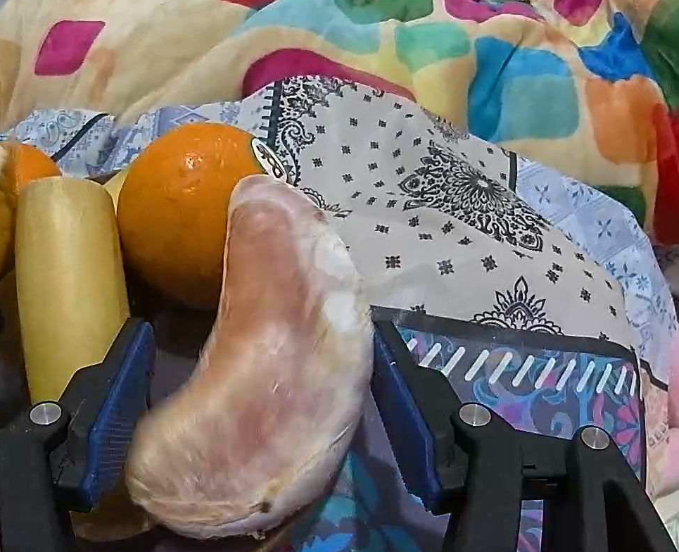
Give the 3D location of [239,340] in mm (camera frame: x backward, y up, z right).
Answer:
(-105, -16, -24)

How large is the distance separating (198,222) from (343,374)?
66 millimetres

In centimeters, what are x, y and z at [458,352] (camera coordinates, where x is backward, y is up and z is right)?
(-16.5, -3.0, 4.7)

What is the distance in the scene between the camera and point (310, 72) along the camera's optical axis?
0.986 feet

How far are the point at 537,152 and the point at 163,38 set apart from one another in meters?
0.377

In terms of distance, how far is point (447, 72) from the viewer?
356mm

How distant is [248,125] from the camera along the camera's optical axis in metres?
0.299

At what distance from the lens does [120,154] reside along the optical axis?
1.072 feet

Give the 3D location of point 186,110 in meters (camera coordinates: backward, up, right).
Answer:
(-0.322, 0.135, -0.123)

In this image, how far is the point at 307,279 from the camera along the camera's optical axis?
0.112 m

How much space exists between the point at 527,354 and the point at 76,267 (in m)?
0.164

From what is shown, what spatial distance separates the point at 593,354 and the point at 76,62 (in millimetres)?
512

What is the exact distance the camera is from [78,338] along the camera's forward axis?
10.3cm

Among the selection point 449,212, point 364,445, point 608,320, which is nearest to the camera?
point 364,445

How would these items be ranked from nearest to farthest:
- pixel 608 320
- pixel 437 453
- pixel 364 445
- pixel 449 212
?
pixel 437 453 < pixel 364 445 < pixel 608 320 < pixel 449 212

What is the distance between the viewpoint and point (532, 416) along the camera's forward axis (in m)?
0.150

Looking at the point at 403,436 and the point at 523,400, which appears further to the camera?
the point at 523,400

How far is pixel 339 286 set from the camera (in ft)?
0.367

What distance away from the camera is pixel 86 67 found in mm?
362

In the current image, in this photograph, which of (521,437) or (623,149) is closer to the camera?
(521,437)

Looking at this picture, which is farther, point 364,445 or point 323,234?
point 364,445

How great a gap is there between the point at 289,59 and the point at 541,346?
0.882ft
